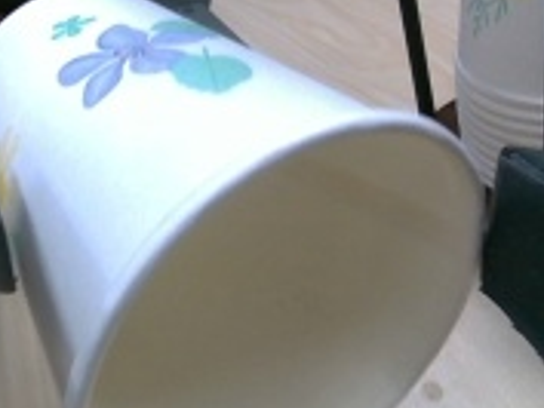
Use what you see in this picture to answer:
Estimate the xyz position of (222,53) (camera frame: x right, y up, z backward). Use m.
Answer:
(-0.007, 0.021, -0.094)

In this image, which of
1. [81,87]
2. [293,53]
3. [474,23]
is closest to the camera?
[81,87]

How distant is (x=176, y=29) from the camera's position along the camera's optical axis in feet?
0.343

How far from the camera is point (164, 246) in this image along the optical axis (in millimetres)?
67

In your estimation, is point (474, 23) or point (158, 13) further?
point (474, 23)

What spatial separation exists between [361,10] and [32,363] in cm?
28.6

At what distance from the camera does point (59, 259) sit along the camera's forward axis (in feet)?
0.261

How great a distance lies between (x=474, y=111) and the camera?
0.253 metres

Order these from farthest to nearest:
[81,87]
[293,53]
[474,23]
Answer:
[293,53]
[474,23]
[81,87]

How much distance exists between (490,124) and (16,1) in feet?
0.543

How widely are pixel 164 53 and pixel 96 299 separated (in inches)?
1.59

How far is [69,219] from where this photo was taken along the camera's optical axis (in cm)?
8.0

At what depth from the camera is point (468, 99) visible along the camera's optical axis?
252 mm

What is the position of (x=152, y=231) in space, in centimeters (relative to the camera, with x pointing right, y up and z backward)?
(-1.2, -0.3, -6.8)

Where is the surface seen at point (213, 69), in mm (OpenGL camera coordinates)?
(-8, 18, -89)

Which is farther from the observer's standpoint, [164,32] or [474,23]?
[474,23]

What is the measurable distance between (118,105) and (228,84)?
0.61 inches

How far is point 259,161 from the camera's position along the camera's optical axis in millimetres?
69

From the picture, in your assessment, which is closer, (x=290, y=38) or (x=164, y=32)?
(x=164, y=32)

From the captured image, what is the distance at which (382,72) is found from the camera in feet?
1.185

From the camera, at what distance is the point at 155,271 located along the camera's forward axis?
68 mm

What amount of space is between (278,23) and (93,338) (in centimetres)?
38.7

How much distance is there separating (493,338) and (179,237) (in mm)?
187
